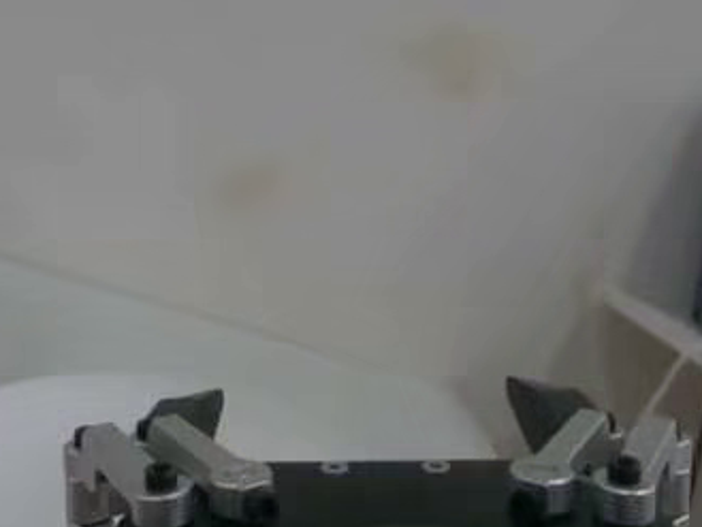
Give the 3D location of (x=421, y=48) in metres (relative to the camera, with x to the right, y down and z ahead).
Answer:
(0.070, -0.215, 0.694)

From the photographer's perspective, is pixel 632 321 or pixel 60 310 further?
pixel 632 321

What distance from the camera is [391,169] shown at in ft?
2.347

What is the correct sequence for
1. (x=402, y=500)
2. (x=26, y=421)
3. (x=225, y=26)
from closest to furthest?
1. (x=402, y=500)
2. (x=26, y=421)
3. (x=225, y=26)

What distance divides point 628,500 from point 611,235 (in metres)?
0.663

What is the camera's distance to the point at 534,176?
0.741m

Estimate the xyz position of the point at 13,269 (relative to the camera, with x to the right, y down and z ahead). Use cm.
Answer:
(-31.5, 0.6, 64.7)

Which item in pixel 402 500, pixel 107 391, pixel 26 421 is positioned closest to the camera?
pixel 402 500

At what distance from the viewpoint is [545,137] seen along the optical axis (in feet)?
2.405

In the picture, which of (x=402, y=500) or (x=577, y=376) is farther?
(x=577, y=376)

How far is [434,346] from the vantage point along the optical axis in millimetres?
765

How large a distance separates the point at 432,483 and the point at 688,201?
71.5 centimetres

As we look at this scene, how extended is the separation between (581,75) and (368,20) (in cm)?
23.0

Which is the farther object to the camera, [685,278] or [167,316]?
[685,278]

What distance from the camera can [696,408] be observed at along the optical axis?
0.580m

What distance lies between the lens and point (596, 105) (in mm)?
734

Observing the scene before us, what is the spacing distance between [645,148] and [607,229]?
0.095 metres

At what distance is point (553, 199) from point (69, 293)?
1.627 feet

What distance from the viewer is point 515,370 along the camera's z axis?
786 millimetres

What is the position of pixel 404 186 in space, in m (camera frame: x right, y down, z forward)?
(0.054, -0.079, 0.721)

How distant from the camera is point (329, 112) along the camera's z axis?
0.693 metres

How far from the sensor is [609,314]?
77.3 centimetres

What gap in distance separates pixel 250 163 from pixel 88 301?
20.2 centimetres
